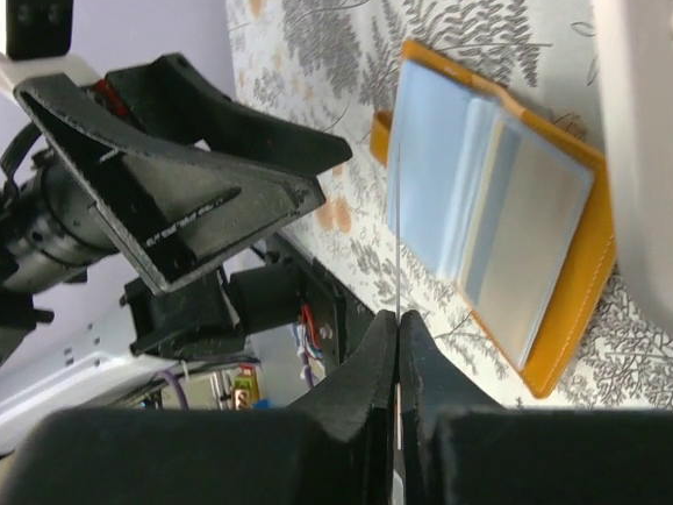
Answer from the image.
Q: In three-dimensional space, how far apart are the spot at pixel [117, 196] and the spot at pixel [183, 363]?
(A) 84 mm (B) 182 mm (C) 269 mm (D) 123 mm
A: C
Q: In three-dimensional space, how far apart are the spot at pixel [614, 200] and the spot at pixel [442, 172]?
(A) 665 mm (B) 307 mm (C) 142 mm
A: C
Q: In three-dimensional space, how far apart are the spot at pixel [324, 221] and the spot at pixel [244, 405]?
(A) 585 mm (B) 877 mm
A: A
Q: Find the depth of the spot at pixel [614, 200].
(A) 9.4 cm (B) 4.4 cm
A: A
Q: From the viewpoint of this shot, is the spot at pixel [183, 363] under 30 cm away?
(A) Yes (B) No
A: B
